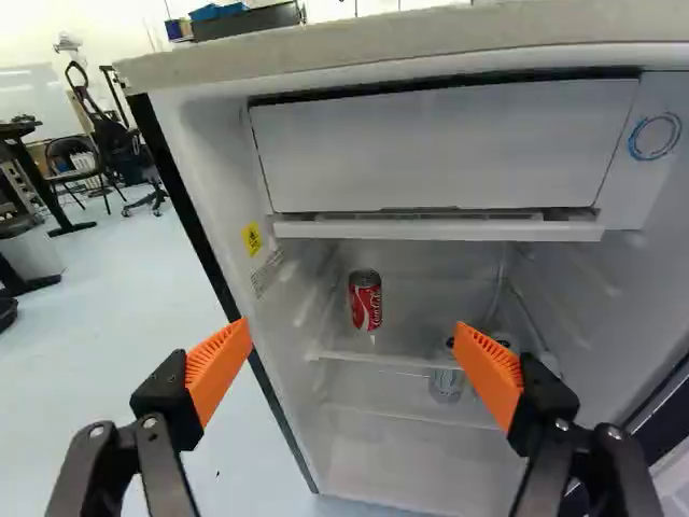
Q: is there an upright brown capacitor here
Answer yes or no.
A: No.
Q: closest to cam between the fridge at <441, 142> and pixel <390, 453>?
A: The fridge at <441, 142>.
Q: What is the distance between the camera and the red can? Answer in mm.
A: 446 mm.
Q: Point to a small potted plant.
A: Not in view.
